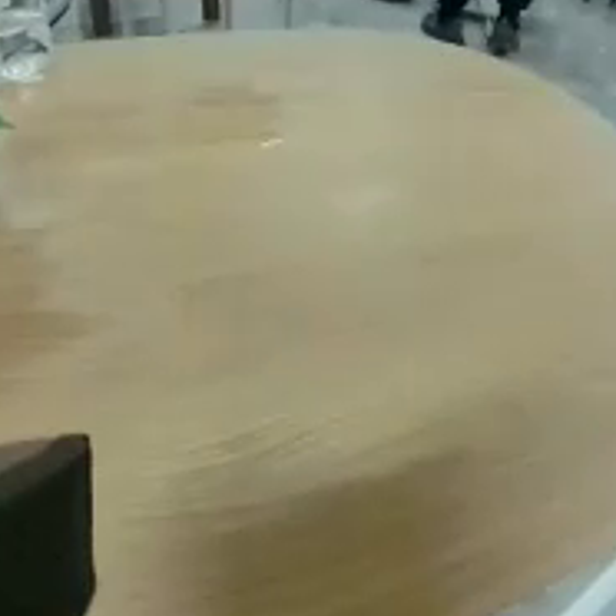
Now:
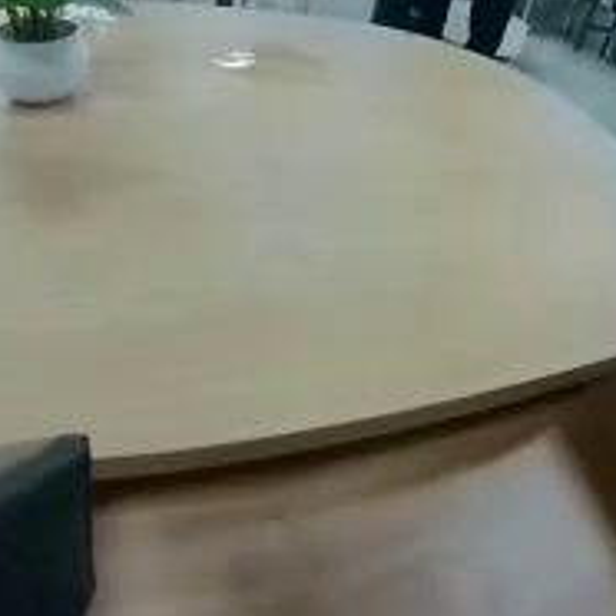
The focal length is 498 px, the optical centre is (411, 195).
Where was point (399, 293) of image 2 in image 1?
[365, 479]
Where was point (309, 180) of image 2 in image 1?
[254, 303]
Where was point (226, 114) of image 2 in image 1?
[158, 208]
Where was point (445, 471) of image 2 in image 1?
hidden
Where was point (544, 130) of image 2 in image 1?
[555, 153]
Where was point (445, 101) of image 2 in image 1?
[432, 131]
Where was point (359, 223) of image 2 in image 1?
[315, 367]
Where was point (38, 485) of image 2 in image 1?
on the gripper
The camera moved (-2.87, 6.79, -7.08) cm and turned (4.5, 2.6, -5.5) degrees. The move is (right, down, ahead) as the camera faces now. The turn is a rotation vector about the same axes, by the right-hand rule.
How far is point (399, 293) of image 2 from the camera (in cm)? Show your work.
In image 1: (365, 479)
Lens distortion: too large to triangulate
Estimated depth ≈ 22.7 cm
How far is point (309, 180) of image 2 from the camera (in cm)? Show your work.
In image 1: (254, 303)
Lens distortion: small
Corrected for the turn = (254, 303) rotated by (-4.5, -2.6, 5.5) degrees = (213, 329)
Disparity in y = 329 - 180 = 149 px
Pixels from centre = 329 - 195 = 134 px
Depth = (focal length · move down - pixels from centre · move ahead) / disparity = (498 · 6.79 - 134 · (-7.08)) / 149 = (3381.42 - (-948.72)) / 149 = 4330.14 / 149 = 29.1 cm
